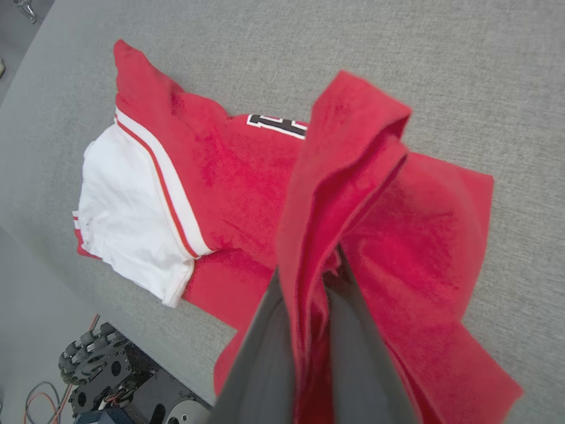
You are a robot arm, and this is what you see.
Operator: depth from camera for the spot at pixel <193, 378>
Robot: 22.1 centimeters
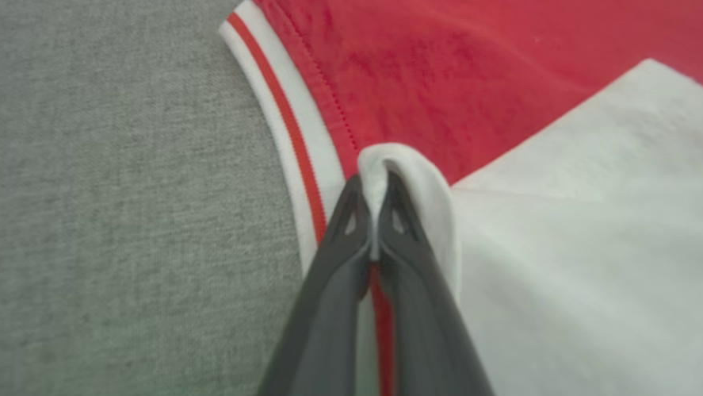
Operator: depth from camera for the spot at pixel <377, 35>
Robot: 11.1 centimeters
